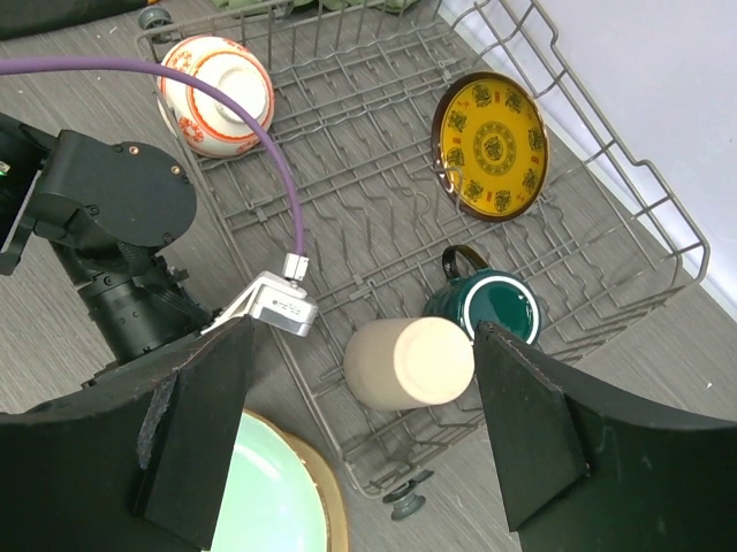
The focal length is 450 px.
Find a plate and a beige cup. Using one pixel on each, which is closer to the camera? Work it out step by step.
Plate: pixel (489, 137), depth ≈ 46.1 cm
Beige cup: pixel (403, 362), depth ≈ 30.8 cm
Depths: 30.8 < 46.1
Closer to the camera: beige cup
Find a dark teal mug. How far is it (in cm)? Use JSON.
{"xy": [489, 296], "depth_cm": 38.6}
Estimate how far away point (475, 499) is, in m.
0.42
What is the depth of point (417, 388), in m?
0.31
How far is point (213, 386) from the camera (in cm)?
11.3
